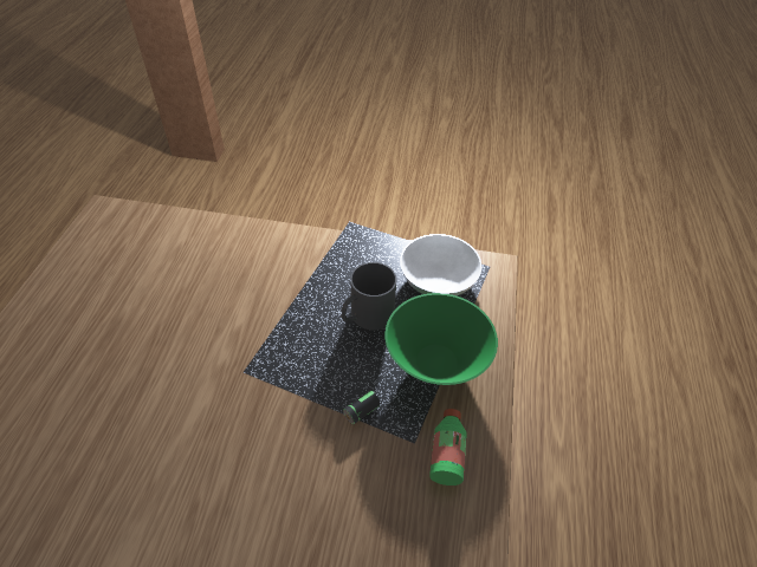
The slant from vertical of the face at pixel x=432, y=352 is 90°.
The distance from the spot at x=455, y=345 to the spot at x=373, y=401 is 21.0 centimeters.
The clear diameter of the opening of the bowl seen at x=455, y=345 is 19.9 centimeters.
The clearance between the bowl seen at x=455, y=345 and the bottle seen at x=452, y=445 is 4.3 centimeters.
